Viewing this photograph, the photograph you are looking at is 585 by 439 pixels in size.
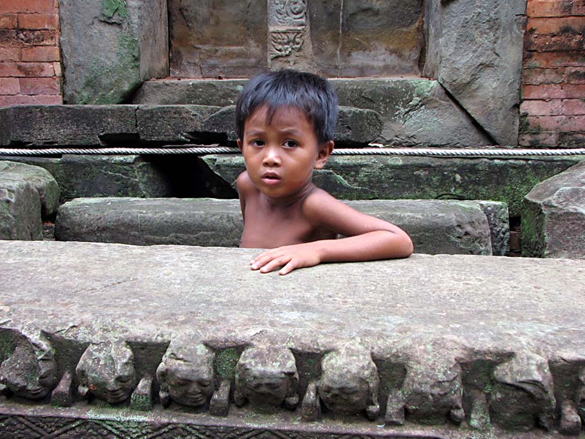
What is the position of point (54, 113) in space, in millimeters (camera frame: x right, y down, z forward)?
(-1254, -556, 2804)

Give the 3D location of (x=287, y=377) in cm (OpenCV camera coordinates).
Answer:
(-1, 28, 96)

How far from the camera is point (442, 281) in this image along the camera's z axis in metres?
1.32

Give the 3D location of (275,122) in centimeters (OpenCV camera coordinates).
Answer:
(-5, -28, 154)

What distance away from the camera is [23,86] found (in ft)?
11.8

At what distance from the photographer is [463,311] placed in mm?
1110

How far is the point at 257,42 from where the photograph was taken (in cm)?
433

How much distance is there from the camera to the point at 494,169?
263cm

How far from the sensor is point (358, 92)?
11.6ft

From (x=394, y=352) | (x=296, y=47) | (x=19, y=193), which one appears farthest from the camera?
(x=296, y=47)

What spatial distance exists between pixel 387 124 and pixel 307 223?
6.80 ft

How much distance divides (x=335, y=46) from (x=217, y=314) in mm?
3593

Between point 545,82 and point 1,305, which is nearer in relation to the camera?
point 1,305

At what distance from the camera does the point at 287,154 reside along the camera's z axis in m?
1.57

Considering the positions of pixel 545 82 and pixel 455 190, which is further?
pixel 545 82

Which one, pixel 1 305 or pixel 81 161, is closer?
pixel 1 305

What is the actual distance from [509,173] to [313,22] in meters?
2.28

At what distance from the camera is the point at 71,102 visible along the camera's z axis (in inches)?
145

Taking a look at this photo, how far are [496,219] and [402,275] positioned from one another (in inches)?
48.5

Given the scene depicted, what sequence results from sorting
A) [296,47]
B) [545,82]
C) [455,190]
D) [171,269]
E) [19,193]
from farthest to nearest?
[296,47] → [545,82] → [455,190] → [19,193] → [171,269]

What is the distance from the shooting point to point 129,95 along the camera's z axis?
3.72 meters

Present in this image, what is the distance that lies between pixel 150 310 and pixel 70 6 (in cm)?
316

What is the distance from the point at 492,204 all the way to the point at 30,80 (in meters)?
3.06
